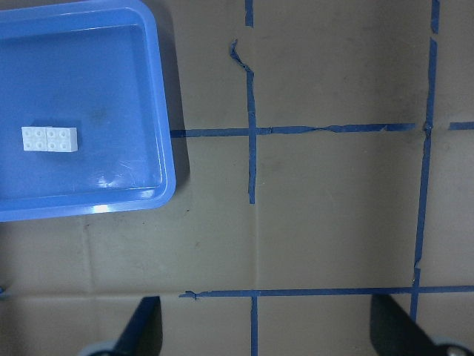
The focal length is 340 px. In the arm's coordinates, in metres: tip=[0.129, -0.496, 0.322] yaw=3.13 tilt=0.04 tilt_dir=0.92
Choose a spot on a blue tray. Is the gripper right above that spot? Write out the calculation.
Blue tray: pixel (81, 66)
Spot straight below the gripper: (254, 189)
Offset right in the picture ≈ -0.228 m
Offset up in the picture ≈ 0.171 m
Picture right, in the arm's axes = (cos(yaw), sin(yaw)) = (cos(3.13), sin(3.13)) = (-1.000, 0.012)
Picture up, in the arm's axes = (-sin(yaw), cos(yaw)) = (-0.012, -1.000)
Move = offset right * picture right + offset up * picture up = -0.228 * (-1.000, 0.012) + 0.171 * (-0.012, -1.000) = (0.226, -0.174) m
Goal = tip + move = (0.129, -0.496) + (0.226, -0.174) = (0.355, -0.670) m
Distance to move = sqrt(0.226^2 + (-0.174)^2) = 0.285 m
Lined up (within 0.02 m)? 0.285 >= 0.02, so no
